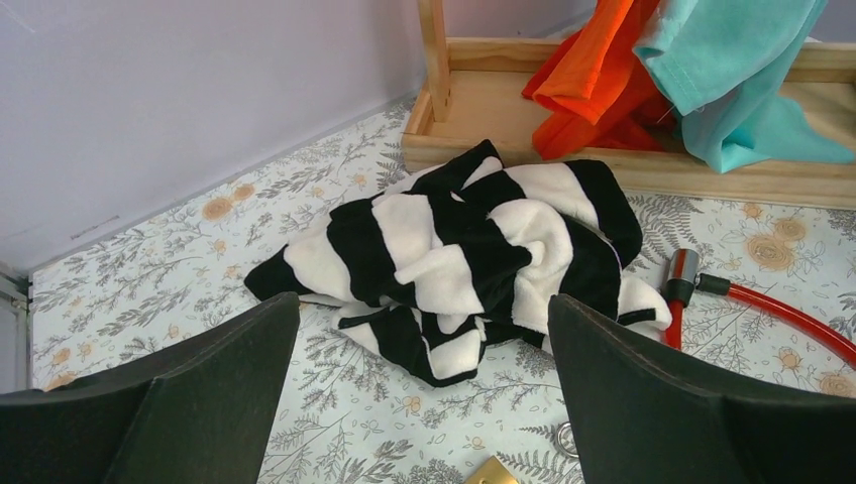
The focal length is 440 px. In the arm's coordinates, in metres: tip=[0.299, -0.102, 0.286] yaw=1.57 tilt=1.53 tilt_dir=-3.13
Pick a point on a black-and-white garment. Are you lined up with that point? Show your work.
Black-and-white garment: pixel (441, 259)
Going straight down, the gripper lands at: (467, 464)
Gap right in the picture ≈ -0.009 m
Gap up in the picture ≈ 0.138 m
Picture right, in the arm's axes = (cos(yaw), sin(yaw)) = (cos(1.57), sin(1.57)) = (0.001, 1.000)
Picture up, in the arm's axes = (-sin(yaw), cos(yaw)) = (-1.000, 0.001)
Move = gap right · picture right + gap up · picture up = -0.009 · (0.001, 1.000) + 0.138 · (-1.000, 0.001) = (-0.138, -0.009) m
New position = tip + move = (0.299, -0.102) + (-0.138, -0.009) = (0.161, -0.111) m
Length of the move = √((-0.138)² + (-0.009)²) = 0.138 m
Lined up (within 0.02 m)? 0.138 ≥ 0.02, so no
